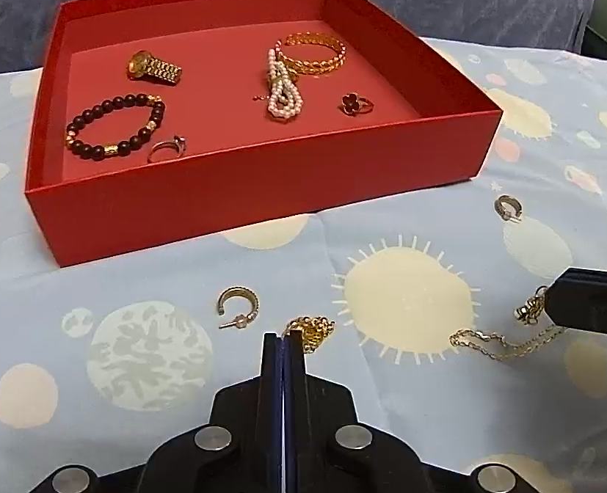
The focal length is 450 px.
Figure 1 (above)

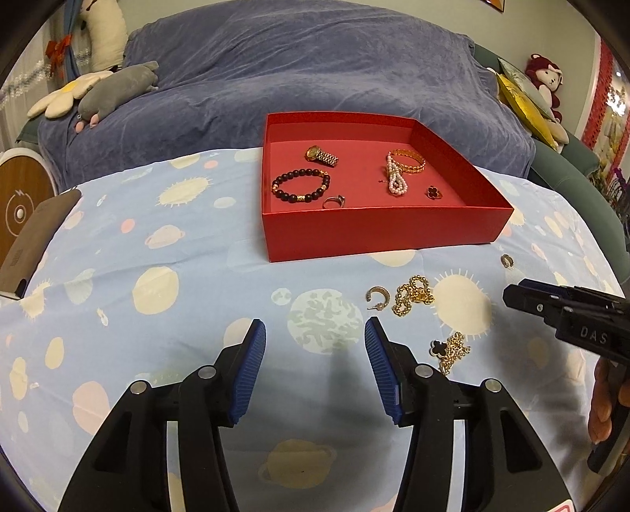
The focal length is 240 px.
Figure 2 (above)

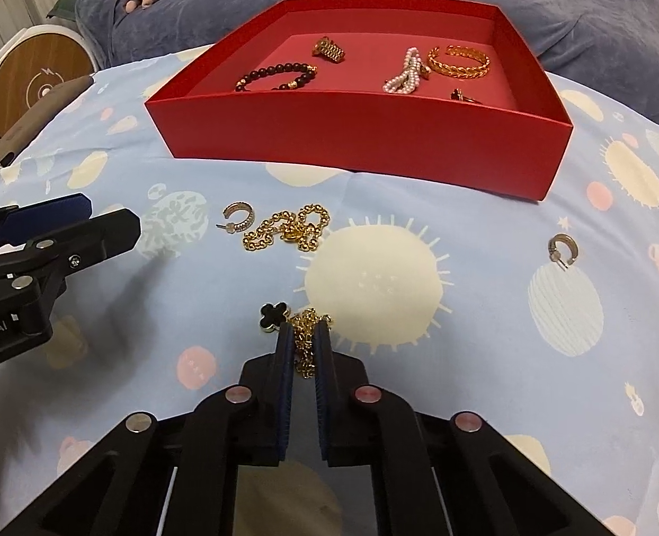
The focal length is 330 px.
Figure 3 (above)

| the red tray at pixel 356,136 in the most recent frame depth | 15.1 cm |
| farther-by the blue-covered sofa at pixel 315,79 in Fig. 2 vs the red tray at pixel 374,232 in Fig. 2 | 49.6 cm |
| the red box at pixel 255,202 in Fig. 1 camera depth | 20.9 cm |
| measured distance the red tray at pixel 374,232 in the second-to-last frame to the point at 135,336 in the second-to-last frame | 19.9 cm |
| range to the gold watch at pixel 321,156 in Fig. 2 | 29.0 cm |
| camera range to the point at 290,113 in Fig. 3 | 14.9 cm |
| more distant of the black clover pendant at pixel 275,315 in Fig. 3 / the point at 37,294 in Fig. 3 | The black clover pendant at pixel 275,315 in Fig. 3 |
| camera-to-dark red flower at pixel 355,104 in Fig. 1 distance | 29.2 cm |
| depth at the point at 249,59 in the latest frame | 25.4 cm |
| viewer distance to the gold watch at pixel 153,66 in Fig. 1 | 29.6 cm |
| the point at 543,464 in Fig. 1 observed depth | 15.7 cm |
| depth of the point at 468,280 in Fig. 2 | 19.3 cm |
